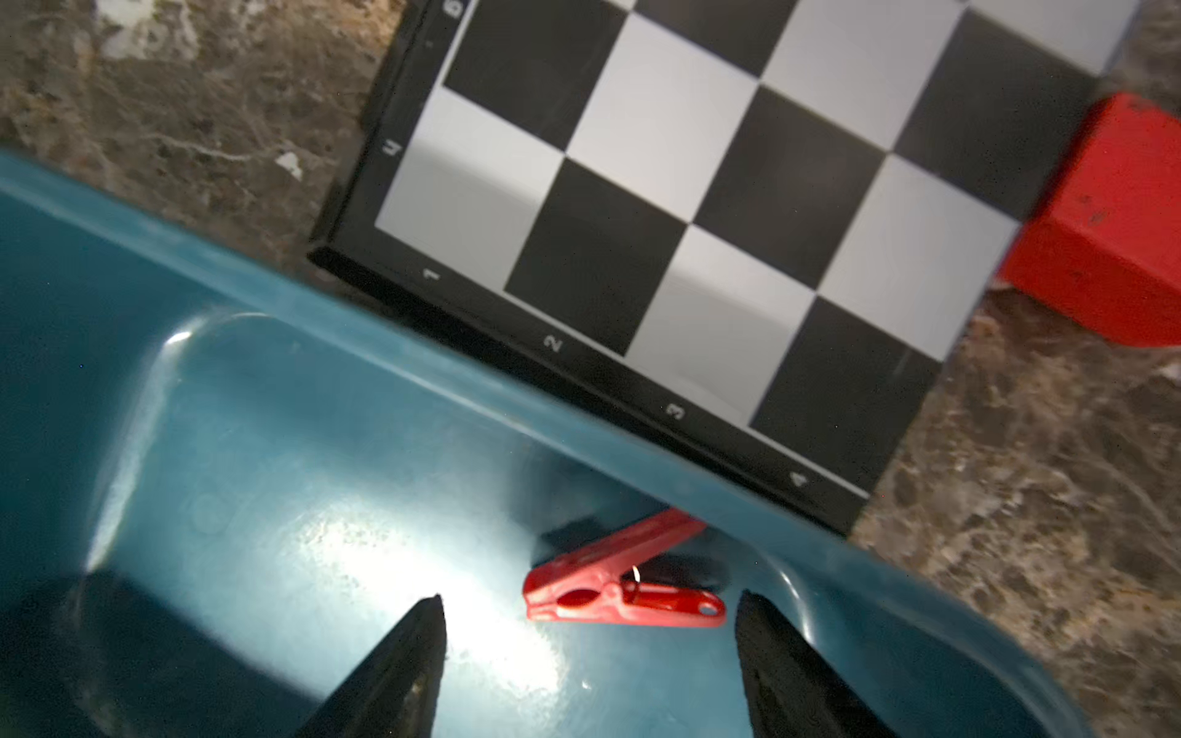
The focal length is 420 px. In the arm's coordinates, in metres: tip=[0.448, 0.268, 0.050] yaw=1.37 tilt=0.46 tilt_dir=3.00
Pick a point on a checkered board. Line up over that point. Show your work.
Checkered board: at (671, 191)
Going straight down, the gripper lands at: (588, 577)
Offset right in the picture ≈ 0.019 m
Offset up in the picture ≈ 0.089 m
Picture right, in the arm's axes = (cos(yaw), sin(yaw)) = (cos(1.37), sin(1.37)) = (0.199, 0.980)
Picture up, in the arm's axes = (-sin(yaw), cos(yaw)) = (-0.980, 0.199)
Move = offset right * picture right + offset up * picture up = 0.019 * (0.199, 0.980) + 0.089 * (-0.980, 0.199) = (-0.083, 0.036) m
Target = tip + move = (0.448, 0.268) + (-0.083, 0.036) = (0.365, 0.304) m
Length of the move = sqrt((-0.083)^2 + 0.036^2) = 0.090 m
Lined up before the move (within 0.02 m)? 0.090 >= 0.02, so no
